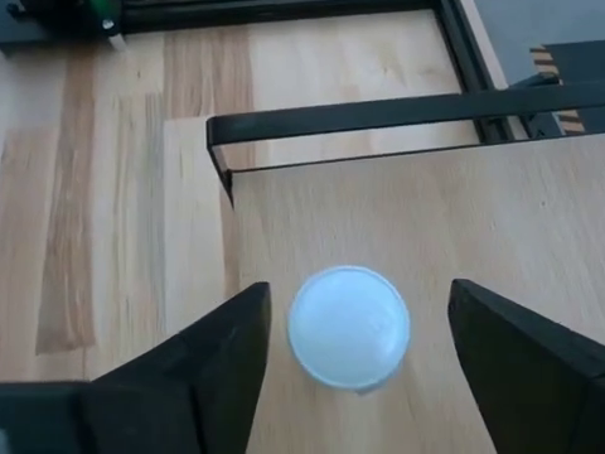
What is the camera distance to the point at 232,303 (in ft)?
0.293

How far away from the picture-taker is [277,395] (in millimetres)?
137

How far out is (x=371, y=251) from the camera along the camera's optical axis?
0.512ft

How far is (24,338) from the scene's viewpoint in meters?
0.289

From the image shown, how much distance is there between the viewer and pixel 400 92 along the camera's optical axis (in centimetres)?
36.9

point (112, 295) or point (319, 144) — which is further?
point (319, 144)

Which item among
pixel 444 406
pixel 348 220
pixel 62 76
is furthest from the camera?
pixel 62 76

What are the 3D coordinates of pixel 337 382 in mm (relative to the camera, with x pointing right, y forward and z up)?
(7, 84, -32)

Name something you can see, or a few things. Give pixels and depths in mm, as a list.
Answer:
- shelf (545, 227): 159 mm
- small medicine bottle (349, 325): 88 mm

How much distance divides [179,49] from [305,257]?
0.316 m

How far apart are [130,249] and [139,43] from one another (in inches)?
8.17

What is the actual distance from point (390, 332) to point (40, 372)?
0.934ft

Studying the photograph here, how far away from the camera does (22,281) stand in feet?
0.999

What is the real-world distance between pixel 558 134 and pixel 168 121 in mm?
297

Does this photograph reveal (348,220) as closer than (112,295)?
Yes

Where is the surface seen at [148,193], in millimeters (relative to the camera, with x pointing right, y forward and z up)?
(-123, 332, 27)

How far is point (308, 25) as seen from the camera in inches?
15.76

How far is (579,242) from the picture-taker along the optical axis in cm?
15.6
